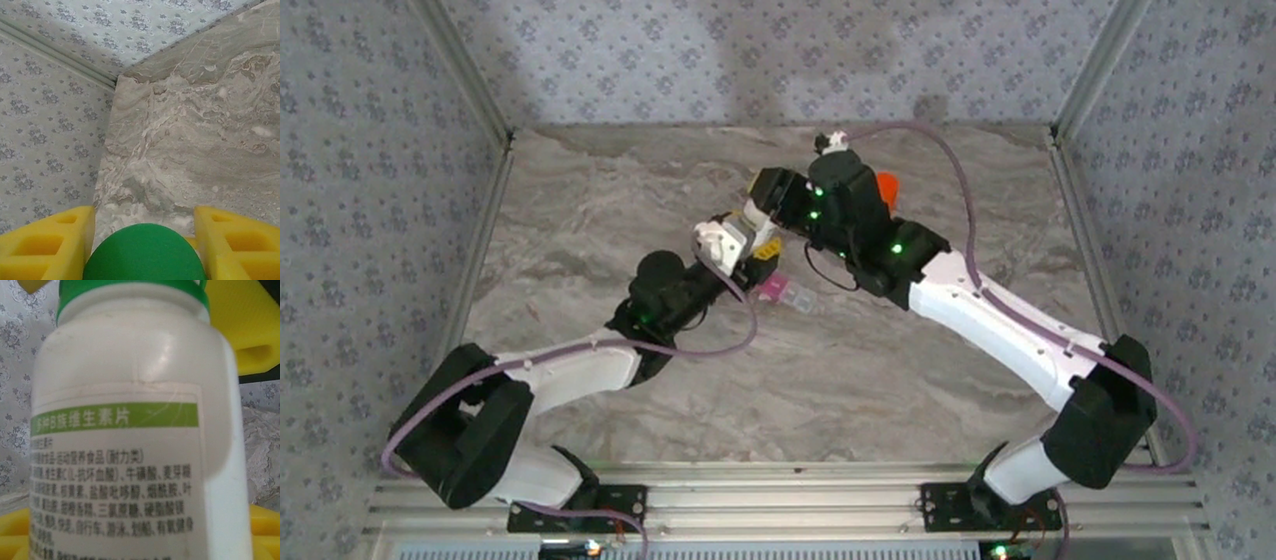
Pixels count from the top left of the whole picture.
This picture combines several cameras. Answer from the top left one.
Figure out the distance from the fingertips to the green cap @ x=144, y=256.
The gap is 1.8 centimetres.
